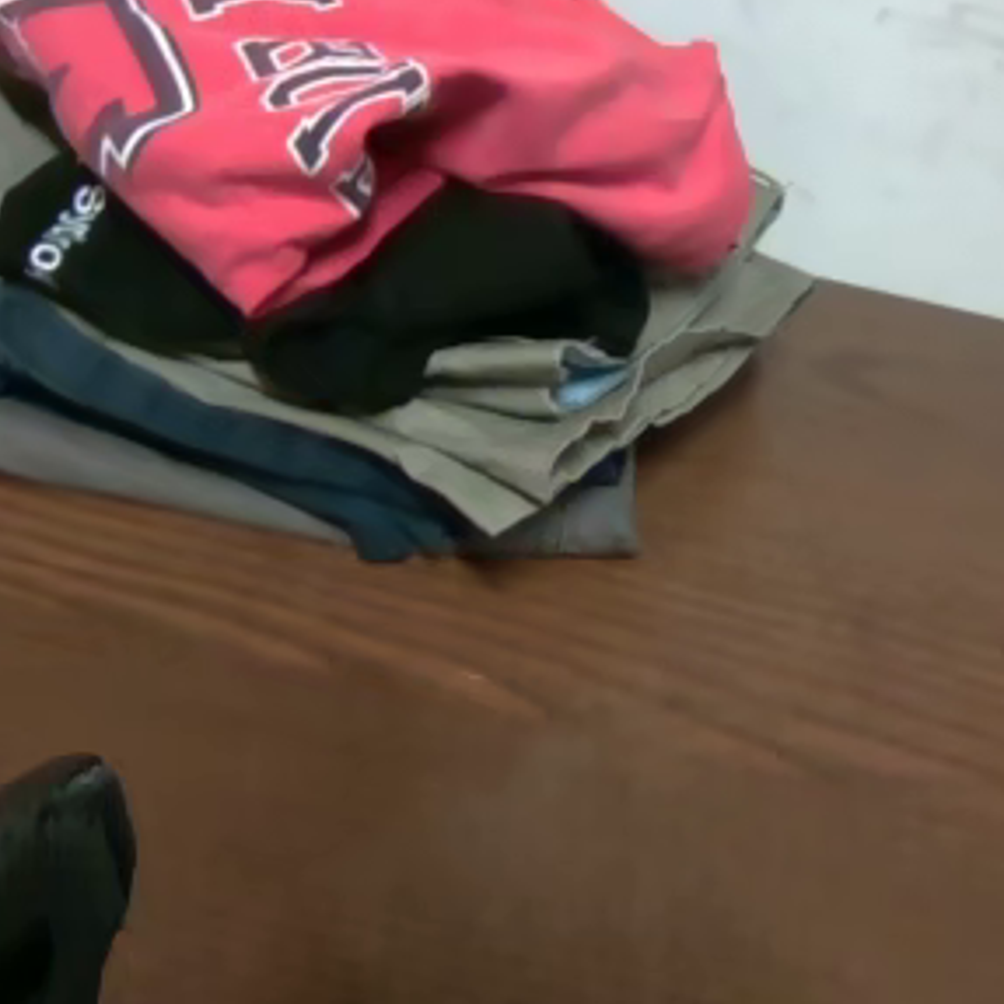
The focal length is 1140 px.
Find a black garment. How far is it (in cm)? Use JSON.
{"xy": [498, 267], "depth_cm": 35.2}
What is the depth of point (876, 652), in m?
0.37
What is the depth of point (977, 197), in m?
0.59
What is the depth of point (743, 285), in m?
0.46
